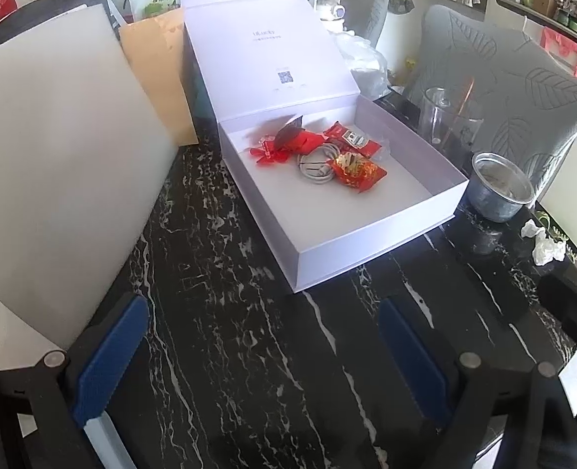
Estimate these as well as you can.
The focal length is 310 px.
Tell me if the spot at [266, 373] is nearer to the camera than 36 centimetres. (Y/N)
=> Y
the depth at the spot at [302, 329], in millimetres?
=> 259 millimetres
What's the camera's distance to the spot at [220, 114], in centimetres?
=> 36.1 centimetres
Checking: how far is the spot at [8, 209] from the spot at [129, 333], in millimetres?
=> 160 millimetres
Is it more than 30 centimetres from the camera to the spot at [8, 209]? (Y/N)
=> N
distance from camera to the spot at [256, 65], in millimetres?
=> 381 millimetres
